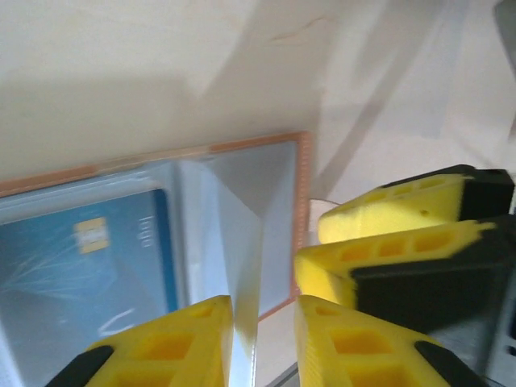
Comparing how far the spot at pixel <183, 130> and the spot at pixel <21, 242> are from the camera, the farther is the spot at pixel <183, 130>.
Going straight from the spot at pixel <45, 206> to the blue credit card near <89, 258> covers 2.2 cm.
In the comparison between the spot at pixel <274, 270> and the blue credit card near <89, 258>, the closer to the camera is the blue credit card near <89, 258>.
